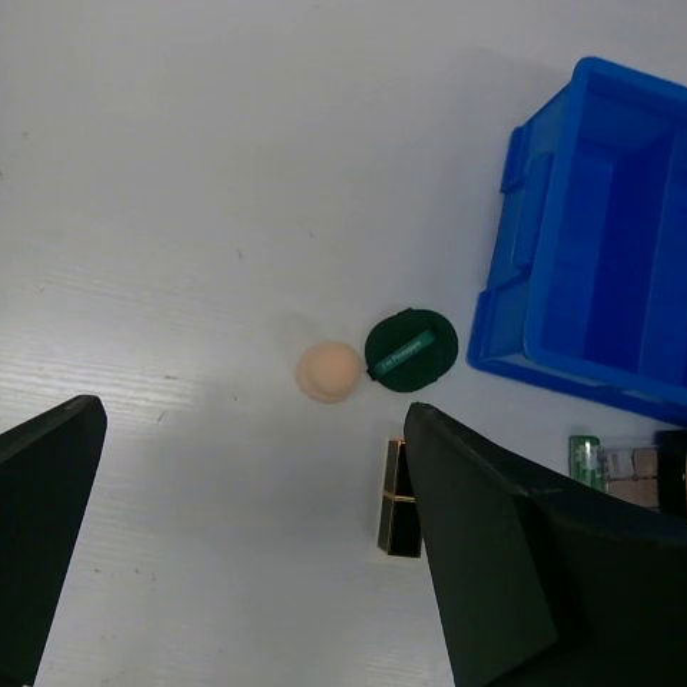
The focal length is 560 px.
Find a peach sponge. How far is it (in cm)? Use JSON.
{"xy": [327, 372], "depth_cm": 36.8}
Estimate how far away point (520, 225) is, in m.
0.347
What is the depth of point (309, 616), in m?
0.364
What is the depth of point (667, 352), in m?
0.414
